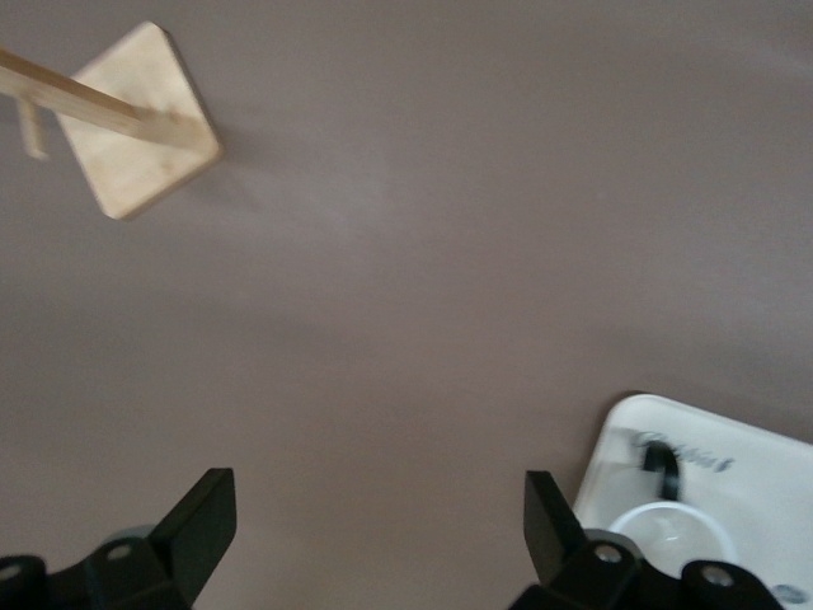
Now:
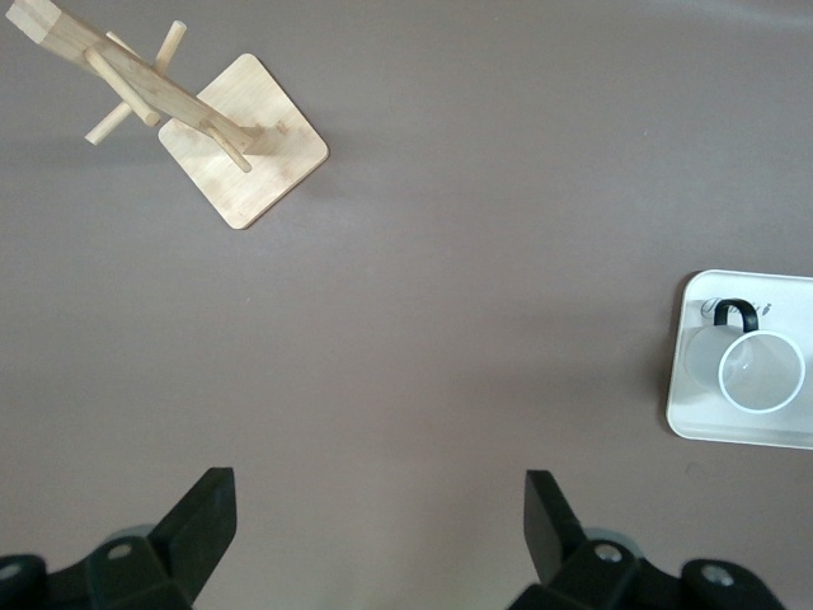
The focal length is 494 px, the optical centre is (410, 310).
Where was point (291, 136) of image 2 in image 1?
[182, 125]
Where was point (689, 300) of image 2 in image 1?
[616, 426]
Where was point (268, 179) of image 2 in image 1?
[150, 169]
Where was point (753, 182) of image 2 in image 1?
[740, 291]
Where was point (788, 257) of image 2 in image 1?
[769, 403]
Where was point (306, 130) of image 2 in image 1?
[198, 121]
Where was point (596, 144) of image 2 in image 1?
[534, 199]
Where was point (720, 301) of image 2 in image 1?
[656, 440]
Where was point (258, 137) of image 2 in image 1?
[147, 121]
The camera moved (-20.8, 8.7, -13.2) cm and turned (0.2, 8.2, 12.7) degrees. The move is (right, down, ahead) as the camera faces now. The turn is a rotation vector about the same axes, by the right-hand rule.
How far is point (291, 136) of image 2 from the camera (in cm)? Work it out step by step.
In image 1: (182, 125)
Lens distortion: small
Corrected for the turn = (182, 125) rotated by (-0.2, -8.2, -12.7) degrees = (51, 178)
Parallax in x = 51 − 291 = -240 px
Pixels from centre = 51 − 410 = -359 px
Depth = (focal length × move right − pixels from centre × move ahead) / parallax = (494 × (-20.8) − (-359) × (-13.2)) / (-240) = (-10275.2 − 4738.8) / (-240) = -15014 / (-240) = 62.6 cm
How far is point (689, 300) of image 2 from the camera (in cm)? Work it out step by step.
In image 1: (616, 426)
Lens distortion: small
Corrected for the turn = (616, 426) rotated by (-0.2, -8.2, -12.7) degrees = (557, 384)
Parallax in x = 557 − 689 = -132 px
Pixels from centre = 557 − 410 = 147 px
Depth = (focal length × move right − pixels from centre × move ahead) / parallax = (494 × (-20.8) − 147 × (-13.2)) / (-132) = (-10275.2 − (-1940.4)) / (-132) = -8334.8 / (-132) = 63.1 cm
